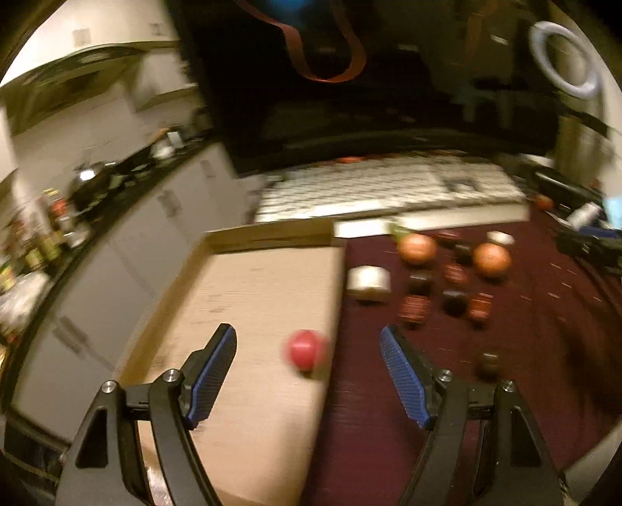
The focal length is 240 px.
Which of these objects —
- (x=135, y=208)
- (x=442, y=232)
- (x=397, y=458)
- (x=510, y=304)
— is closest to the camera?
(x=397, y=458)

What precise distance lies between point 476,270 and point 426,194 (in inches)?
5.36

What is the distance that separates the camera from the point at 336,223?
279 mm

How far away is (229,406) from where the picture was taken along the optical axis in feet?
0.553

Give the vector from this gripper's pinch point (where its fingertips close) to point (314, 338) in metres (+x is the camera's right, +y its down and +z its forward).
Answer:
(0.005, 0.022, 0.046)

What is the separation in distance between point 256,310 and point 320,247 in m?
0.112

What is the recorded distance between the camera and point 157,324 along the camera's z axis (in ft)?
0.770

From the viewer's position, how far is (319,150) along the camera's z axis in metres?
0.391

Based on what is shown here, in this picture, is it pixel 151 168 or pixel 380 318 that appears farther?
pixel 151 168

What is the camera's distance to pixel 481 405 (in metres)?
0.057

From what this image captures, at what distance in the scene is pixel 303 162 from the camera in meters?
0.411

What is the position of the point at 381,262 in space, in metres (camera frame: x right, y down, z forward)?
(0.082, 0.000, 0.261)

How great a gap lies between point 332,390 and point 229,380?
0.092m

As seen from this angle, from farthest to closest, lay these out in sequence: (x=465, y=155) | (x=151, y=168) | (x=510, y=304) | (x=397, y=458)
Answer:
(x=151, y=168) > (x=465, y=155) > (x=510, y=304) > (x=397, y=458)

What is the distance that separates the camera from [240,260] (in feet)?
1.046

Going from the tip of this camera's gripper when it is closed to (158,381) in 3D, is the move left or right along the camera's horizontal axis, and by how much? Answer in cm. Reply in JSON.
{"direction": "left", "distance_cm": 5.2}

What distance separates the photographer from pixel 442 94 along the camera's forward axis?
0.276 meters

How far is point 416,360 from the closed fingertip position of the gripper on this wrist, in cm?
6.5

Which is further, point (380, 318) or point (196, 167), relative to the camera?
point (196, 167)

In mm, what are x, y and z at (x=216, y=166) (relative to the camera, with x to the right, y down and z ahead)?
(-592, -626, 1375)

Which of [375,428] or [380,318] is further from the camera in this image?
[380,318]

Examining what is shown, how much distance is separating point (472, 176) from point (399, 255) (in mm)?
215

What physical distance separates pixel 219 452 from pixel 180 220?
116.5 centimetres

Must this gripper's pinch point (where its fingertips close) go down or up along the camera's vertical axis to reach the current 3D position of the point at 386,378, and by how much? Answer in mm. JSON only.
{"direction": "down", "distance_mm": 56}

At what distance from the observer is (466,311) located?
0.187 meters

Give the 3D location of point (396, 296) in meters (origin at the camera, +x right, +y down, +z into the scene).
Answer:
(0.086, 0.032, 0.224)

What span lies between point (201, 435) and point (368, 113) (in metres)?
0.470
